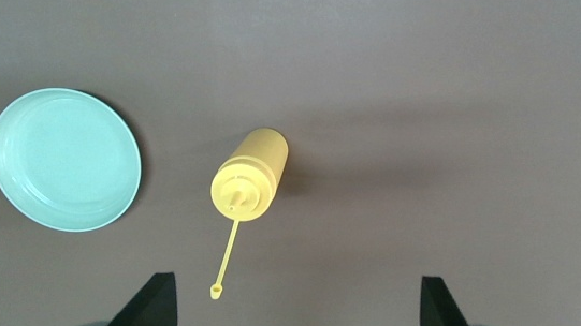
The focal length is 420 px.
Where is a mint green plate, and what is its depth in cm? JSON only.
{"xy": [66, 163], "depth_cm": 56.8}
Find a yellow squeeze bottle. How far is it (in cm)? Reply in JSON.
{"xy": [247, 179], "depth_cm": 40.5}
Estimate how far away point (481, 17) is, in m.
0.533
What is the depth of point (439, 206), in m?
0.590
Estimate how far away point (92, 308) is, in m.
0.624
